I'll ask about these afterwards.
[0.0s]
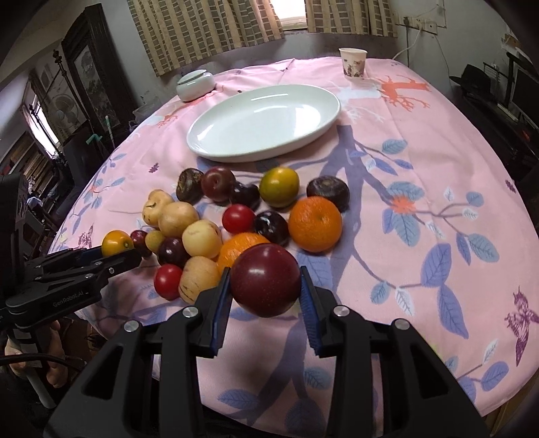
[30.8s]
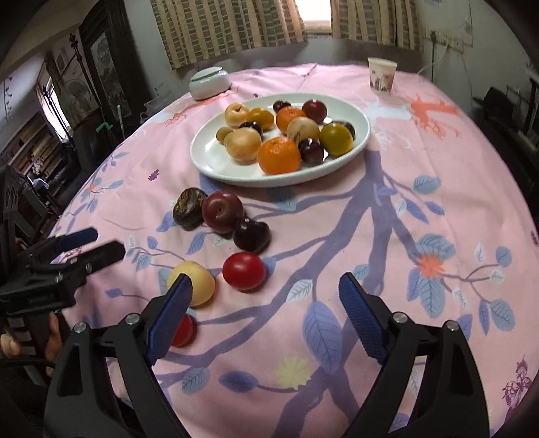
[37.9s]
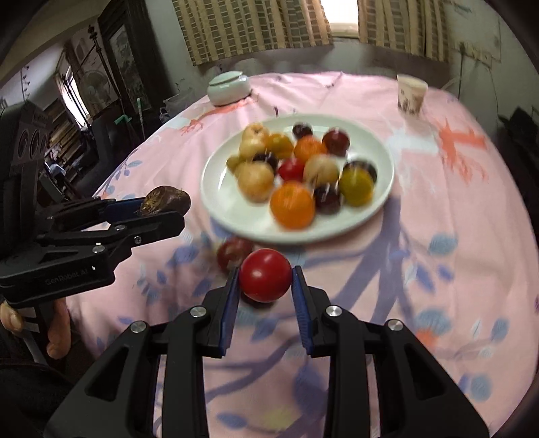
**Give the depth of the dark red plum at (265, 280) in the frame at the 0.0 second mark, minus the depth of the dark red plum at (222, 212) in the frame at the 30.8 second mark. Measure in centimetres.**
-8.0

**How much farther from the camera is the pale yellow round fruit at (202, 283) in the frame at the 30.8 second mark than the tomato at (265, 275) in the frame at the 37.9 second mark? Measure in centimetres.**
3.2

